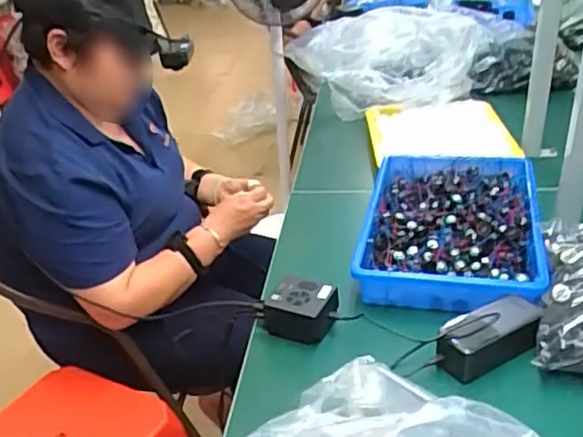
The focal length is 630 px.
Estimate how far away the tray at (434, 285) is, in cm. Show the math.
Opposite edges: (350, 264), (548, 263)
Actual size ~ 30.0 cm
Apparent size = sqrt((548 - 350)**2 + (264 - 263)**2) = 198 px
Distance from the camera = focal length * actual size / apparent size = 630 * 30.0 / 198 = 95.5 cm
